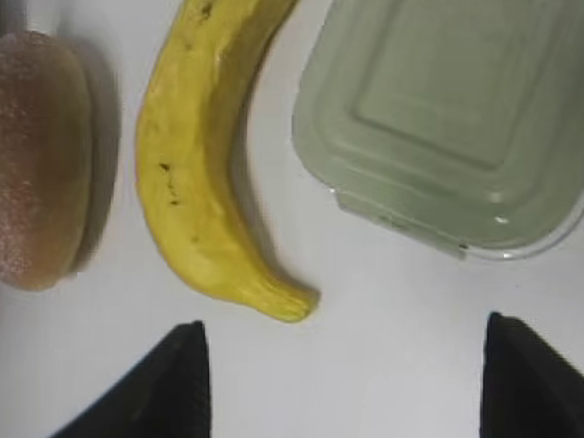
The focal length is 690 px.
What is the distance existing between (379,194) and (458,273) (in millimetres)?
63

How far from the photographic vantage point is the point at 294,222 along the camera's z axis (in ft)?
0.976

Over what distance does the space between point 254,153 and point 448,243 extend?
0.392 feet

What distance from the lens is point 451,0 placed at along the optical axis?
0.219m

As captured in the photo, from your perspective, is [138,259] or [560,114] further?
[138,259]

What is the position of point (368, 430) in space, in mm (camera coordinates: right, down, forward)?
(30, 84, 272)

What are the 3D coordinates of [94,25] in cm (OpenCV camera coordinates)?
(-9.7, -9.6, 35.5)

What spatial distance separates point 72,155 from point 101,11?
0.295 ft

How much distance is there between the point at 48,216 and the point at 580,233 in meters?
0.213

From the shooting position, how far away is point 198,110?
284 mm

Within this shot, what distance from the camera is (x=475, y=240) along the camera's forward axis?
208 millimetres

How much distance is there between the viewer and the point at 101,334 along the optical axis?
32.9cm

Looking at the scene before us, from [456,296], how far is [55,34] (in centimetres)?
24.3

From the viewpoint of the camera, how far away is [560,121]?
0.199 meters

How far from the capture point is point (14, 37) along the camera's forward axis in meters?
0.319

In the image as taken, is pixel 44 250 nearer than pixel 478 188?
No

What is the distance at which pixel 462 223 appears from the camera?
0.209 metres

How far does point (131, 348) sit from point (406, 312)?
5.13 inches

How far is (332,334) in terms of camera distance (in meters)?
0.283

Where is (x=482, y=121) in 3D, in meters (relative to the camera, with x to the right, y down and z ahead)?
(0.058, -0.030, 0.208)

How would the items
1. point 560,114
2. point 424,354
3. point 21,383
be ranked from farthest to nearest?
1. point 21,383
2. point 424,354
3. point 560,114

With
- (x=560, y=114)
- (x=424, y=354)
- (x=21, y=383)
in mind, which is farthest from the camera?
(x=21, y=383)

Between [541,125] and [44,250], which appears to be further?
[44,250]
